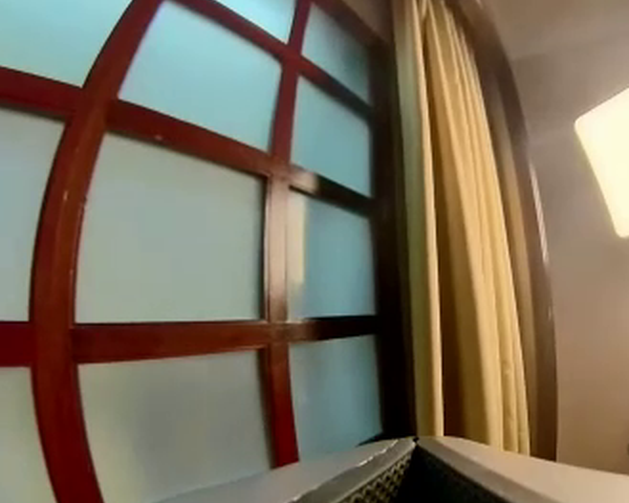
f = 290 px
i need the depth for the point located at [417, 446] 8.1 centimeters
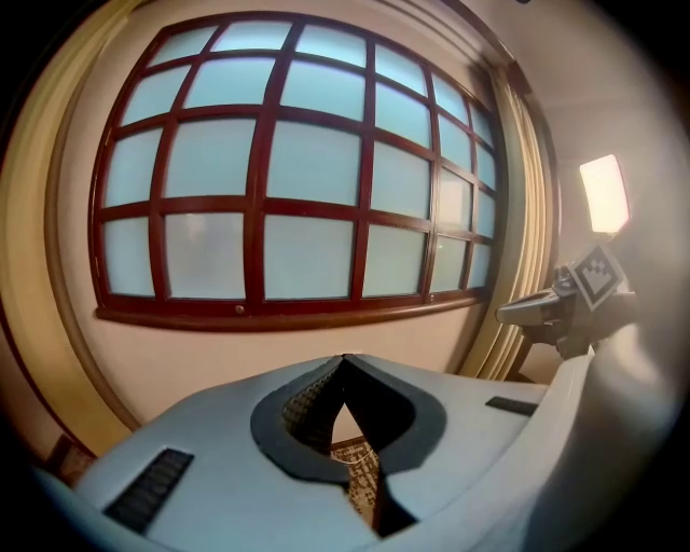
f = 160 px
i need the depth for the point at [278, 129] 31.7 centimeters
